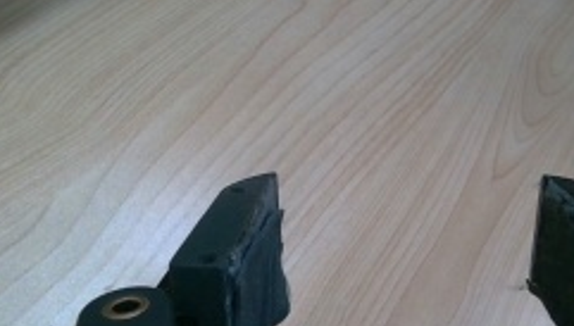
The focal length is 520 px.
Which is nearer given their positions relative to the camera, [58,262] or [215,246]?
[215,246]

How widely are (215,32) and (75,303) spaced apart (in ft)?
0.435

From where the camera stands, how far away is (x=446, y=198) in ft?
0.742

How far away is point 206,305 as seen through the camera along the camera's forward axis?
0.234 ft

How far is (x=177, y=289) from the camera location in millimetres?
72

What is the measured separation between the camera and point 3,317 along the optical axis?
16.5 cm

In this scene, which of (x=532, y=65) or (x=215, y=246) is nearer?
(x=215, y=246)

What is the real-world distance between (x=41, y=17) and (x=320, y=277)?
6.01 inches

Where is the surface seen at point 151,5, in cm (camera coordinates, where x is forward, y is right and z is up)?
(24.4, -5.8, 6.9)

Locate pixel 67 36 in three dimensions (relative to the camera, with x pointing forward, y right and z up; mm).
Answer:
(225, -86, 50)

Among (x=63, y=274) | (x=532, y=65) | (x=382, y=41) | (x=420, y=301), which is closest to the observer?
(x=63, y=274)

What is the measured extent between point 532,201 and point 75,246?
0.649 ft

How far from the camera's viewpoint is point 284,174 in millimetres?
214

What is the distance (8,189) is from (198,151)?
6.5cm

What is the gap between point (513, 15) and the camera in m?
0.312

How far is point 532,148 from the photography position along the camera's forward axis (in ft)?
0.841

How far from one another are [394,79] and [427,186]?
0.061 metres

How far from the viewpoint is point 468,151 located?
244 mm

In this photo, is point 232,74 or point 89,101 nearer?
point 89,101

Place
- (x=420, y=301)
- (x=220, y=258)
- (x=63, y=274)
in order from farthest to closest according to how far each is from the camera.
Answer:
(x=420, y=301), (x=63, y=274), (x=220, y=258)

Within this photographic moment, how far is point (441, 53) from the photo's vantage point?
0.276m

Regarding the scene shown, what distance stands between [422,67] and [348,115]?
0.190 feet

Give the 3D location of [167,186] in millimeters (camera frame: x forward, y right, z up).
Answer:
(200, -43, -9)
